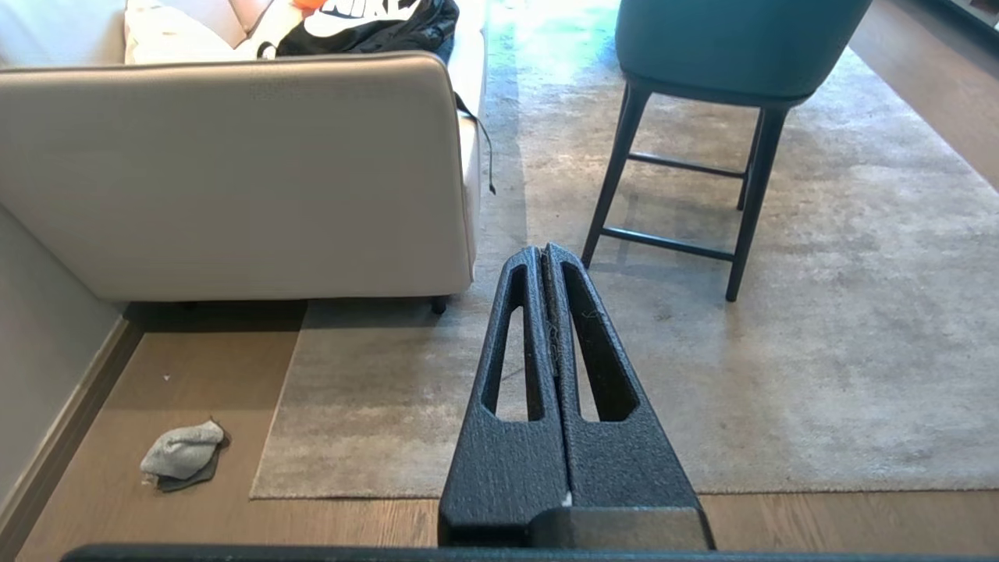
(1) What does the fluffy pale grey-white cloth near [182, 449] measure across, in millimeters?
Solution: roughly 94 mm
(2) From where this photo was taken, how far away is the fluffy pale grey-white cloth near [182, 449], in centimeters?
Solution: Looks like 95.6 cm.
